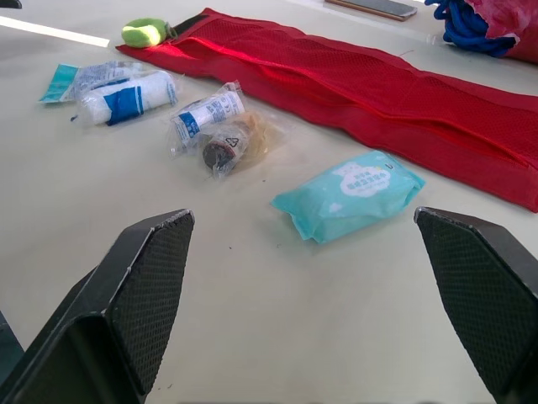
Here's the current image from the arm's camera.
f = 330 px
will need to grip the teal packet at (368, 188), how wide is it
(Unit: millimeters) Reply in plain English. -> To grasp the teal packet at (368, 188), the gripper must open about 48 mm.
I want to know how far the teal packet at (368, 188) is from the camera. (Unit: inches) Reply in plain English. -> From the viewpoint of this photo, the teal packet at (368, 188) is 8.7 in away.
